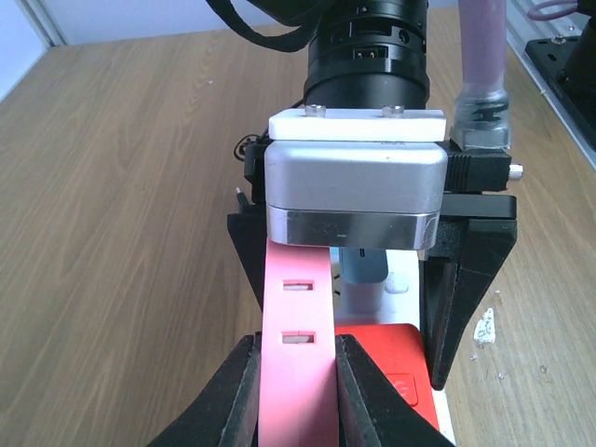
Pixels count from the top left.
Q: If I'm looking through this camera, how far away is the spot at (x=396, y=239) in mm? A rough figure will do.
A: 87 millimeters.
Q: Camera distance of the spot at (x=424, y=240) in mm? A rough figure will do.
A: 88 millimeters.
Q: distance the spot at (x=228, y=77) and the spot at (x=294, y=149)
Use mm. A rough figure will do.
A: 461 millimeters.
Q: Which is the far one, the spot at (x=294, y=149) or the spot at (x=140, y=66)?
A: The spot at (x=140, y=66).
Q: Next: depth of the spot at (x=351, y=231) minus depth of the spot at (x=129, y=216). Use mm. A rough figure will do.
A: -266 millimeters.
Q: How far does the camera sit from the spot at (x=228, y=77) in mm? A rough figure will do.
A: 493 millimeters.
